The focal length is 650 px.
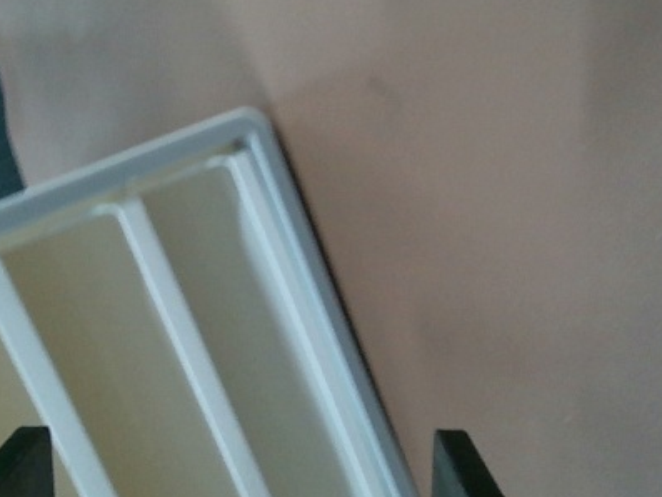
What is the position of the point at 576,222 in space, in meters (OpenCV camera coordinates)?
(0.088, -0.010, 0.240)

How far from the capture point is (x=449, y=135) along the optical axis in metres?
0.263

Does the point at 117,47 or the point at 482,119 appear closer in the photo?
the point at 482,119

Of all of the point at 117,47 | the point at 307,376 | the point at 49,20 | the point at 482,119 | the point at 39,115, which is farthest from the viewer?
the point at 39,115

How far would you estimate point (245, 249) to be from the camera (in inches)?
14.20

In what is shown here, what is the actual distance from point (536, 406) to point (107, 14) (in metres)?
0.352

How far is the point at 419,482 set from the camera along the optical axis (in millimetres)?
377

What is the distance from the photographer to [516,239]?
26.1cm

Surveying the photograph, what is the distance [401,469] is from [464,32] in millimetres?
247

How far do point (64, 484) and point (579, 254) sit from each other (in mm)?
288

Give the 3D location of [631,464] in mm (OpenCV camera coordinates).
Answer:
(118, 85, 266)

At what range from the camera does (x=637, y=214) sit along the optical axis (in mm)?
223

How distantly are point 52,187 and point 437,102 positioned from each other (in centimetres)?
16.2

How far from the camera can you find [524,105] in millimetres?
235

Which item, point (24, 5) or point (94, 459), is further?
point (24, 5)

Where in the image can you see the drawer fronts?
[195,399]

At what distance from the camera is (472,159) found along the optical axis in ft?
0.854

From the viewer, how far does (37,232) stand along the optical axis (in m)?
0.261
